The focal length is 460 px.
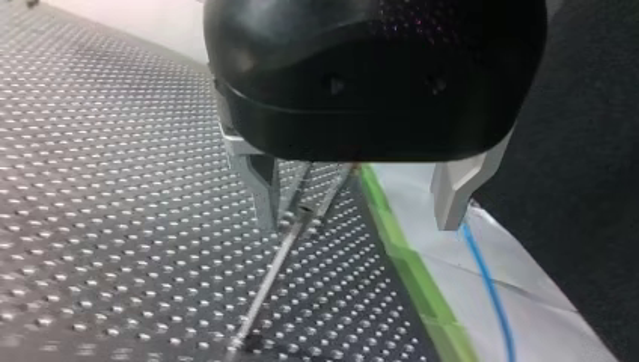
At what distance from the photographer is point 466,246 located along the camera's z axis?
2.238 feet

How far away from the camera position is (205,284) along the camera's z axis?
37.4cm

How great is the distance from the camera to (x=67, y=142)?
0.451 metres

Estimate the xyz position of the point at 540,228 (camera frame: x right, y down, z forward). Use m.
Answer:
(0.383, 0.059, 0.816)

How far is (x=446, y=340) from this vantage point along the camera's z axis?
0.453 meters

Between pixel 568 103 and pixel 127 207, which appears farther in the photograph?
pixel 568 103

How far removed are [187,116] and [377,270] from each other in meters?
0.329

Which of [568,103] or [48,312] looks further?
[568,103]

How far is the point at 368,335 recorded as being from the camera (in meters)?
0.406

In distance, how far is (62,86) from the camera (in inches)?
21.24

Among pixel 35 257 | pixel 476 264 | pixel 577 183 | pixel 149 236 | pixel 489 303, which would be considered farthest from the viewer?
pixel 577 183

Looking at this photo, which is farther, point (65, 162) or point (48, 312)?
point (65, 162)

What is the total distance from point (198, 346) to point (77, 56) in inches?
19.44

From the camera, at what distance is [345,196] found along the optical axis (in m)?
0.626

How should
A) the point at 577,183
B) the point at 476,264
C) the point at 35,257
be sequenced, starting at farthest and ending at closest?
the point at 577,183, the point at 476,264, the point at 35,257

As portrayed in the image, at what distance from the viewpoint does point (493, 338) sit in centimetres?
49.6

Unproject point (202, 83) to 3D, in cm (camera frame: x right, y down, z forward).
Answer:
(-20.0, -18.3, 75.0)

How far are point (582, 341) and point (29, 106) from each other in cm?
70.9

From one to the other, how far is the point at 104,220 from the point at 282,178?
0.810 feet

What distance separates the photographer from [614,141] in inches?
29.09

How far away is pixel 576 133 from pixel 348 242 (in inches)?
20.31

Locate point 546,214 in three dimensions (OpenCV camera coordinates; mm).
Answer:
(392, 35, 813)

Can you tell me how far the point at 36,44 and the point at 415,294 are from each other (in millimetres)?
578
